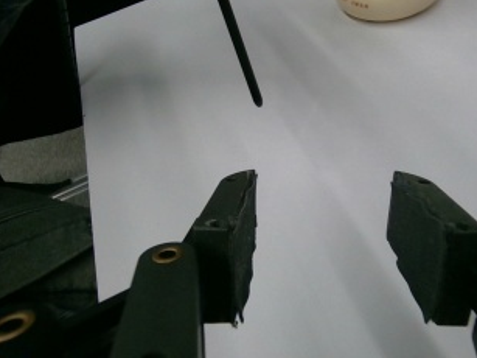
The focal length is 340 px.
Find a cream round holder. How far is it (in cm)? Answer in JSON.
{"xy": [384, 3], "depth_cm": 29.6}
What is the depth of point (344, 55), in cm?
29.9
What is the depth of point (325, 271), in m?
0.186
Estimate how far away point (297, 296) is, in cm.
18.2
